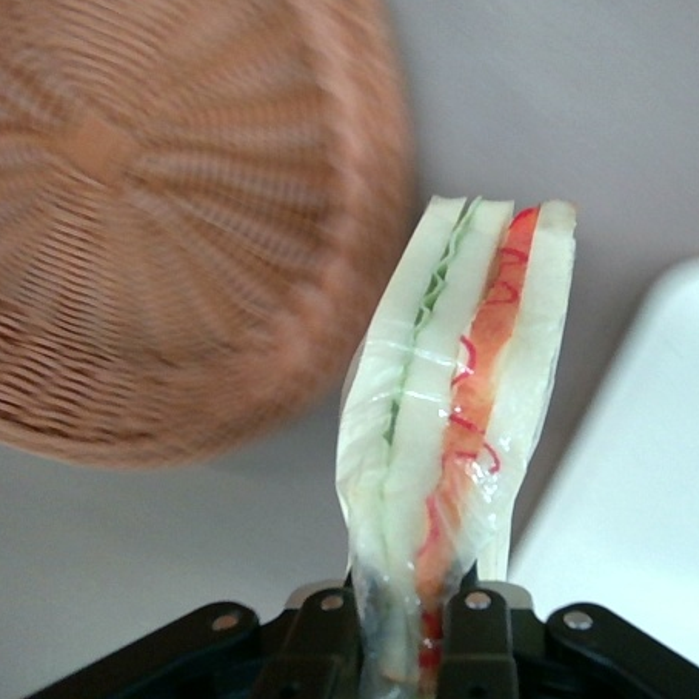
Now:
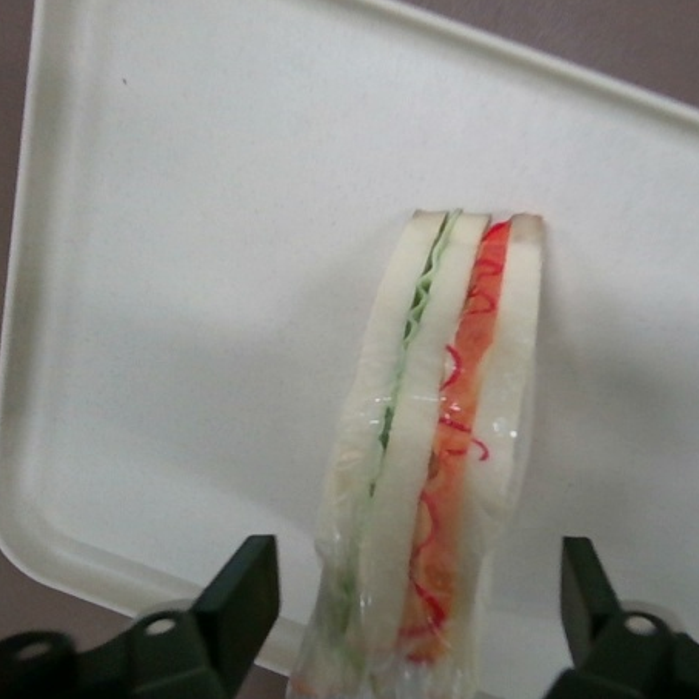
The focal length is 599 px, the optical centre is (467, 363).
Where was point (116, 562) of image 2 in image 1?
hidden
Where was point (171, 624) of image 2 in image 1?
on the gripper
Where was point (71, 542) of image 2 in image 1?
hidden
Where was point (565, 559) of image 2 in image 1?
on the gripper
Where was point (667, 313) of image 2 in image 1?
out of view
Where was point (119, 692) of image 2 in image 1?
on the gripper
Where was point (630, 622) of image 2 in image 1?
on the gripper
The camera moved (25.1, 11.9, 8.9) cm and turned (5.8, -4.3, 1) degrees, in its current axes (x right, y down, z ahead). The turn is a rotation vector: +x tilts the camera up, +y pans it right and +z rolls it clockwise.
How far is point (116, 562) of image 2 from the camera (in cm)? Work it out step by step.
In image 1: hidden, so can't triangulate
Depth by eye: about 26.9 cm
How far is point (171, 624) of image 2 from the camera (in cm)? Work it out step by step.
In image 1: it moves with the camera, so can't triangulate
Depth by eye: about 10.9 cm
